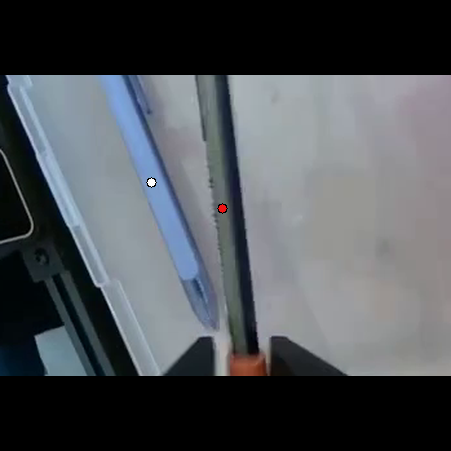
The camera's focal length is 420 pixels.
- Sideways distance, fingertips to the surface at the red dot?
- Close to 8 mm to the left.
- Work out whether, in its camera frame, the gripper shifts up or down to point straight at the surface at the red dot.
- Direction: up.
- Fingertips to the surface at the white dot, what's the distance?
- Approximately 83 mm.
